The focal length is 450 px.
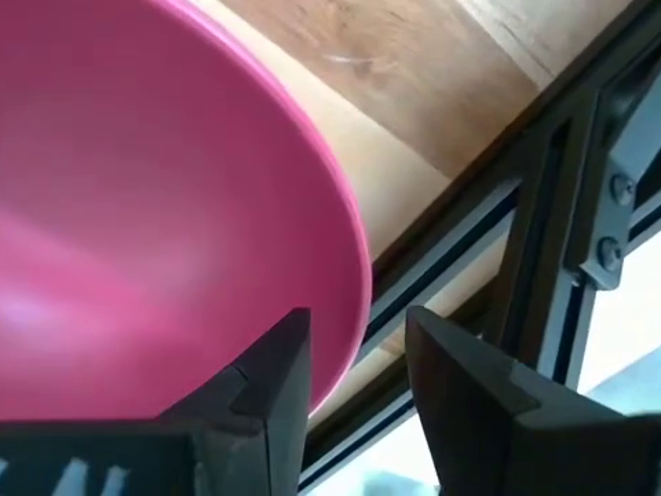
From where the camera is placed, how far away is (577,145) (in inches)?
5.41

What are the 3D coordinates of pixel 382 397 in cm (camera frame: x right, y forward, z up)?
(2.7, 23.7, -7.9)

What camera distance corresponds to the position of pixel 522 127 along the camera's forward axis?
164 mm

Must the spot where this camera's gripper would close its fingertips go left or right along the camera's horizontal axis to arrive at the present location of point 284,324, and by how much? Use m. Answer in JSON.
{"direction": "left", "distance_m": 0.018}

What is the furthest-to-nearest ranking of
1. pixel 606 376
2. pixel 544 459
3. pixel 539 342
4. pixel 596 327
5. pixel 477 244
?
pixel 606 376 → pixel 596 327 → pixel 477 244 → pixel 539 342 → pixel 544 459

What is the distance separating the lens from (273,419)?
6.1 centimetres

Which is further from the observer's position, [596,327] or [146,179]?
[596,327]

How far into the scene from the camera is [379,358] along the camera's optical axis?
0.23 meters

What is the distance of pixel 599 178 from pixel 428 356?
8.1cm

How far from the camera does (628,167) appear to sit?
0.427ft

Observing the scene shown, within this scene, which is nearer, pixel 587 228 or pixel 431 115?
pixel 587 228

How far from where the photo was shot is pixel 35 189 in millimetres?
152

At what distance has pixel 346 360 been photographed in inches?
4.82

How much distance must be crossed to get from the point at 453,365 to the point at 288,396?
0.03 meters

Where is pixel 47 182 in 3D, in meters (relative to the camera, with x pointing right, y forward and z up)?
(-0.098, 0.151, 0.023)

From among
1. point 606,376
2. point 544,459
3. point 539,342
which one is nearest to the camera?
point 544,459

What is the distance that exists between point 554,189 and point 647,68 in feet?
0.15

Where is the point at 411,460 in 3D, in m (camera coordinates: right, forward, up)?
(0.054, 0.299, -0.143)

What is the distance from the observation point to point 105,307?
0.577ft

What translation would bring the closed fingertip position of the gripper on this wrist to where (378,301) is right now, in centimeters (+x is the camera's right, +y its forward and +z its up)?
(1.2, 7.7, -0.4)

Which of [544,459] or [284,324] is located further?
[284,324]

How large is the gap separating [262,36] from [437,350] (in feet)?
0.36

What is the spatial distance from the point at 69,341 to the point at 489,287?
0.588 feet

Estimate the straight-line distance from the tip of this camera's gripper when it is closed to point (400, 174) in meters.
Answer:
0.08

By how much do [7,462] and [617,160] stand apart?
5.89 inches

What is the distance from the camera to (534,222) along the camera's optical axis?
0.14m

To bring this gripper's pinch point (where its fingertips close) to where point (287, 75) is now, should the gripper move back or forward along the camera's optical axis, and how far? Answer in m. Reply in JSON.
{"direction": "forward", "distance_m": 0.037}
